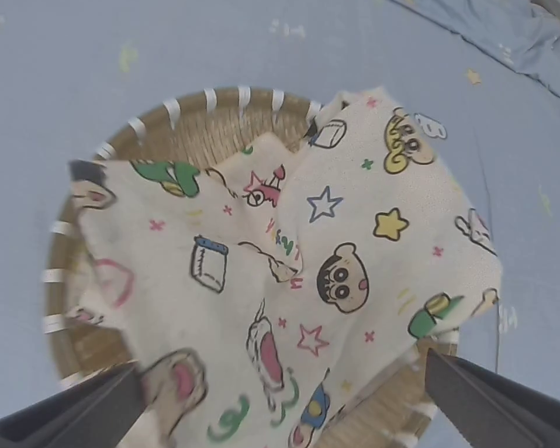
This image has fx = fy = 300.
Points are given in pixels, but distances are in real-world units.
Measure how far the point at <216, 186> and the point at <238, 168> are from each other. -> Approximately 4.8 cm.
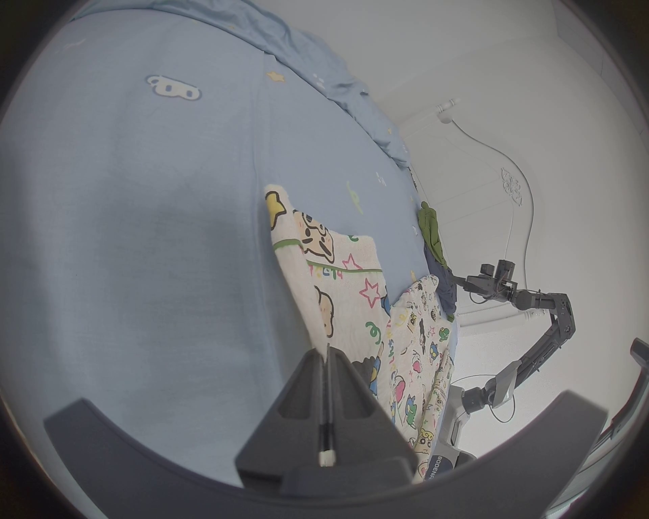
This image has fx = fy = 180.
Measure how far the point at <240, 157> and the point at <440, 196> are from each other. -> Approximately 115.8 cm.
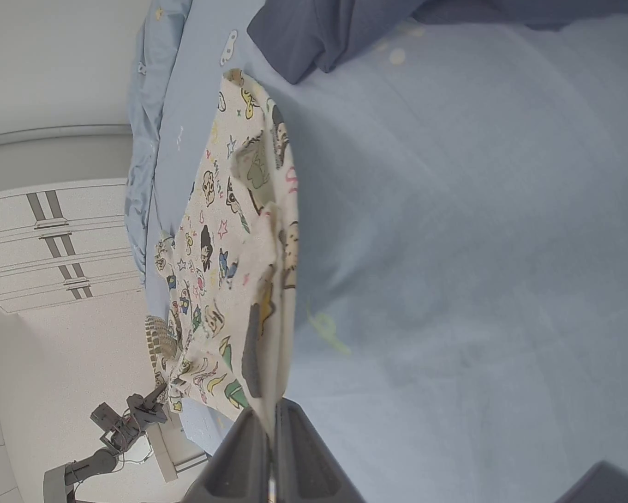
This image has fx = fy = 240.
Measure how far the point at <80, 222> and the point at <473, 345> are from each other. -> Approximately 191.3 cm.
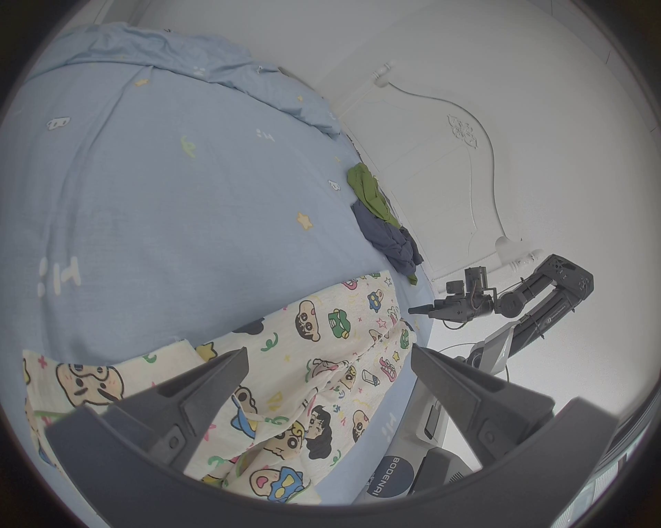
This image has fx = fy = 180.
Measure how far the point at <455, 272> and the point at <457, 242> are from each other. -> Approximately 15.3 cm.
